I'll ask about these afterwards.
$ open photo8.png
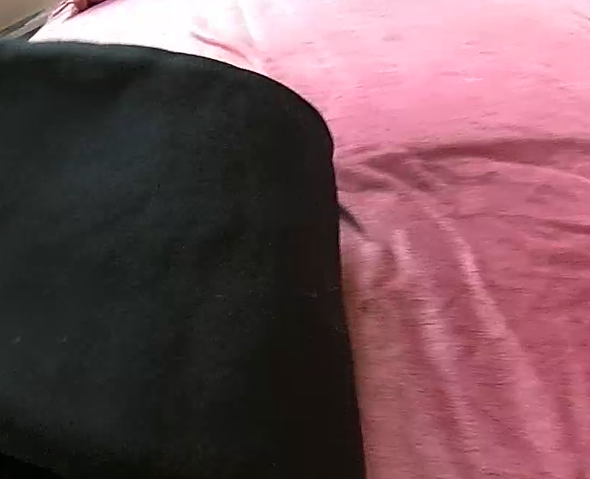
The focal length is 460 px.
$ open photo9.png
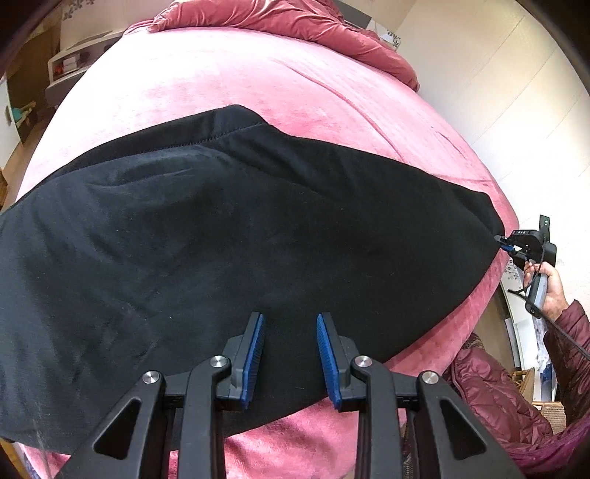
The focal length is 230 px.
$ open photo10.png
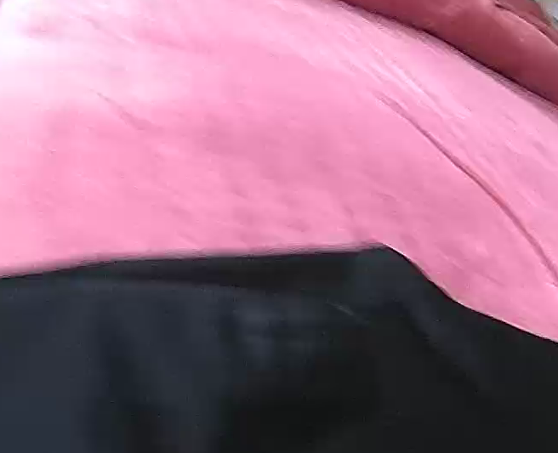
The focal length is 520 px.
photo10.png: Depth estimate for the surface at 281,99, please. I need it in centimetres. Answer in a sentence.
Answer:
From the lens, the surface at 281,99 is about 52.4 cm away.
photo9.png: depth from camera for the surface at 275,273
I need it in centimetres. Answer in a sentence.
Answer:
The surface at 275,273 appears at a camera distance of 14.8 cm.
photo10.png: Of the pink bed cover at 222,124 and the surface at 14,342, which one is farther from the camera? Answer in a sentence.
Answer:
Measured from the camera, the farther of the surface at 14,342 and the pink bed cover at 222,124 is the pink bed cover at 222,124.
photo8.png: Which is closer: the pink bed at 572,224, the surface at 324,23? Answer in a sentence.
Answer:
For the pink bed at 572,224 versus the surface at 324,23, closer to the camera is the pink bed at 572,224.
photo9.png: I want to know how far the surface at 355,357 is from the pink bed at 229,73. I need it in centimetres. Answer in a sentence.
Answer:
The distance separating the surface at 355,357 and the pink bed at 229,73 is roughly 41.4 cm.
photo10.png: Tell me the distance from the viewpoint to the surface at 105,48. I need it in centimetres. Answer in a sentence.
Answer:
The range from the camera to the surface at 105,48 is 50.4 cm.
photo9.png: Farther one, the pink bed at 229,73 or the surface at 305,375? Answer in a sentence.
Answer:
Between the pink bed at 229,73 and the surface at 305,375, the greater distance from the camera belongs to the pink bed at 229,73.
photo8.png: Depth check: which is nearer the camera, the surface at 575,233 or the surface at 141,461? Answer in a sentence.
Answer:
Out of the surface at 575,233 and the surface at 141,461, closest to the camera is the surface at 141,461.
